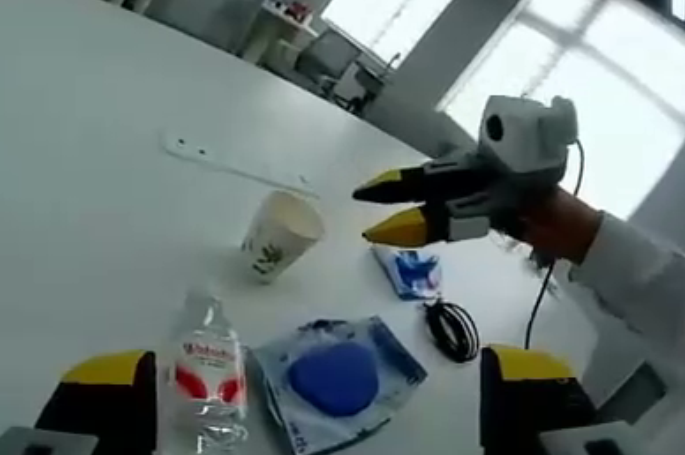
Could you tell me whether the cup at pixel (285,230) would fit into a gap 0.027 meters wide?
no
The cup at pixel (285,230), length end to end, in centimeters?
Probably 9.2 centimeters.
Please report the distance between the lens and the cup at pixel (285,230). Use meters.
About 0.347 meters.
